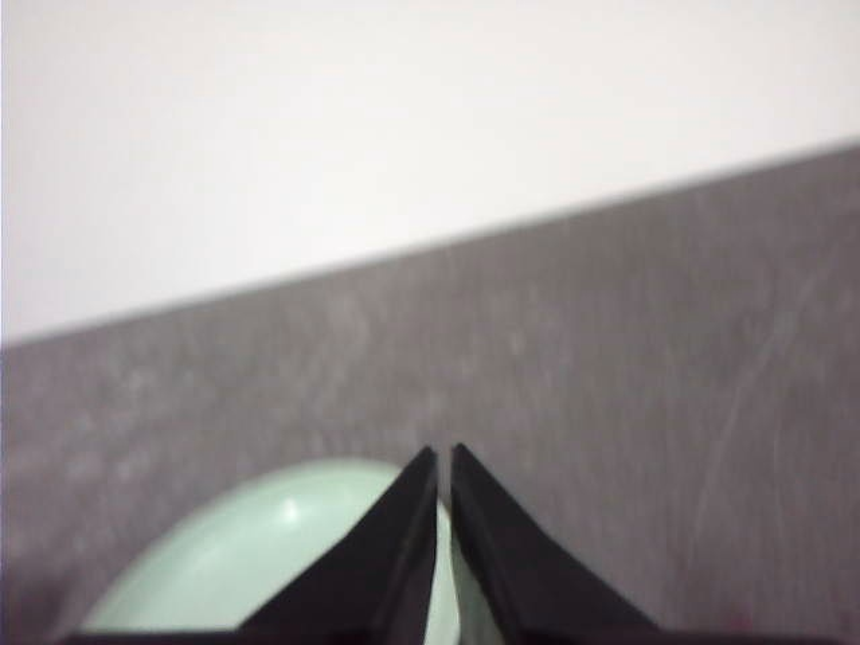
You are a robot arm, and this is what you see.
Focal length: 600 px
Laterally, the green plate at (254, 558) lies away from the gripper tips by 0.106 m left.
According to the wrist camera, the green plate at (254, 558) sits relative to the claw's center line at 0.179 m down.
